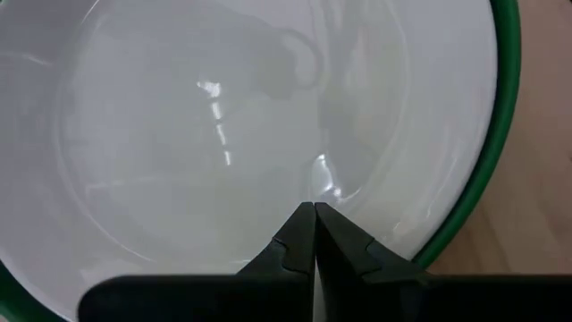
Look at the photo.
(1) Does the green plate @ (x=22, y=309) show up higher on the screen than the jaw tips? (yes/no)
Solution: No.
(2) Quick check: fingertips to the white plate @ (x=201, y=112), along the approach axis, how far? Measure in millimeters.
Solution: The white plate @ (x=201, y=112) is 47 mm ahead.
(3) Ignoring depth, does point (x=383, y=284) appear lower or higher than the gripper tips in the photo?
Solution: In the photo, point (x=383, y=284) appears lower than the gripper tips.
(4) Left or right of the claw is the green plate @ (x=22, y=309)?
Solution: Hmm, left.
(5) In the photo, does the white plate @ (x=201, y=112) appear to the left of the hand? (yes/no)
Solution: yes
